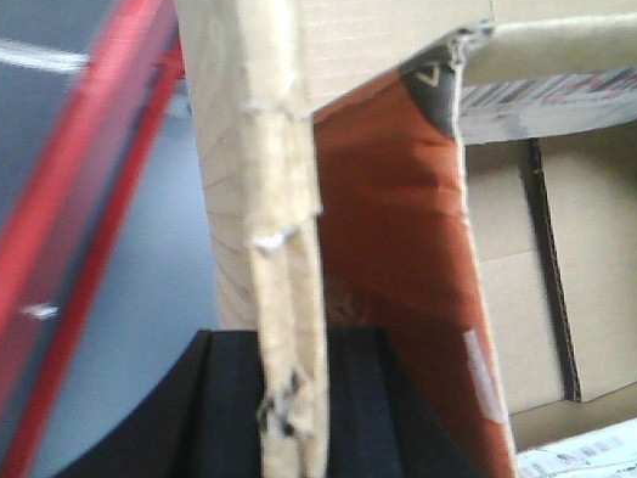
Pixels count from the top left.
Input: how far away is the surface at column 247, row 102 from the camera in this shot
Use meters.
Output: 0.079 meters
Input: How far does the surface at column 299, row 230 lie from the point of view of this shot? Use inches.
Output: 3.2 inches
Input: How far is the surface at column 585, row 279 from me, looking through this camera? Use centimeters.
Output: 31.0 centimeters
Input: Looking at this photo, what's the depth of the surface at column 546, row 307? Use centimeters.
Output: 30.7 centimeters
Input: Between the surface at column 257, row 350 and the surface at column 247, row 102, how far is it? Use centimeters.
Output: 4.0 centimeters
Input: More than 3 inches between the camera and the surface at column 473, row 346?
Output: yes
